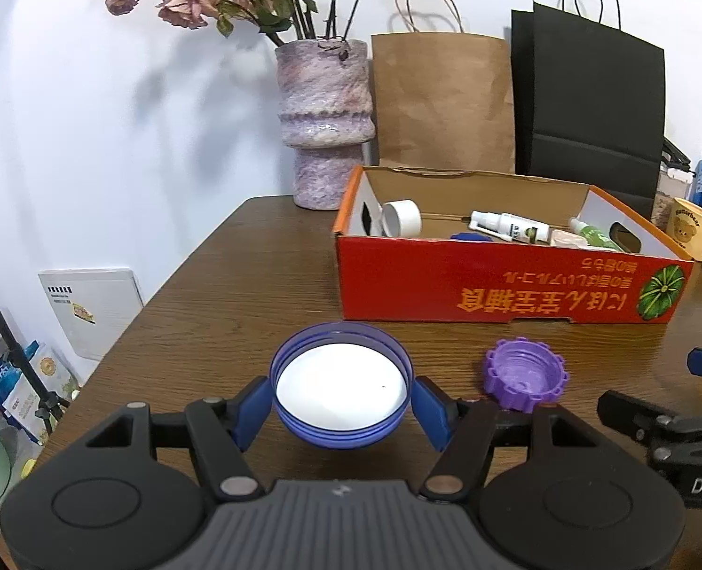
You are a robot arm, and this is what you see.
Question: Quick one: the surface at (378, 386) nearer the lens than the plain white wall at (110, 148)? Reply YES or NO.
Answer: YES

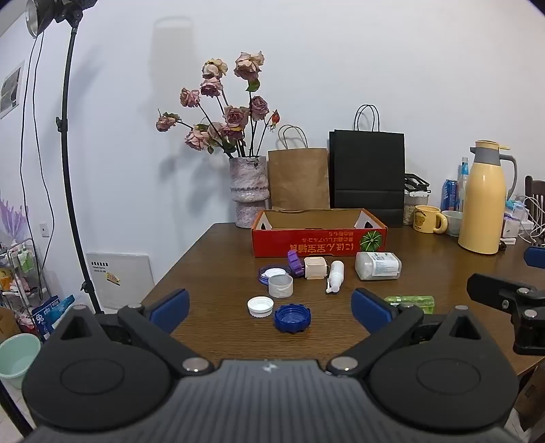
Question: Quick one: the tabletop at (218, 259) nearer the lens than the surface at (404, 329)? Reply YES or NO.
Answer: NO

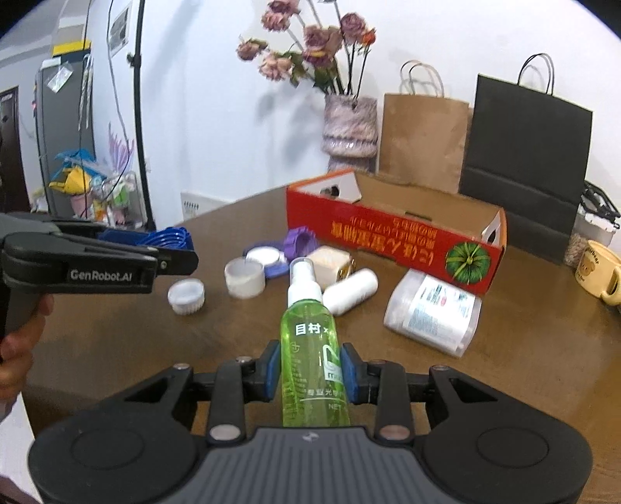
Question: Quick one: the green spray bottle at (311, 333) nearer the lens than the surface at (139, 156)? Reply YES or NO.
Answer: YES

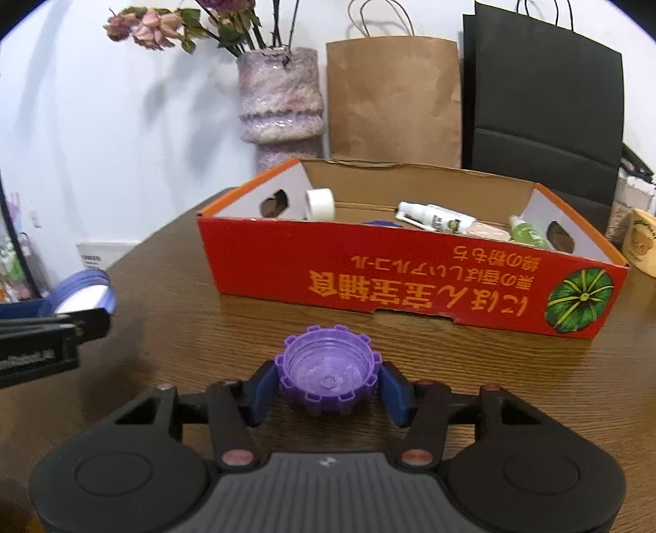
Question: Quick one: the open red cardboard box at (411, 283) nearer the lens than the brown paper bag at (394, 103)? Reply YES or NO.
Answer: YES

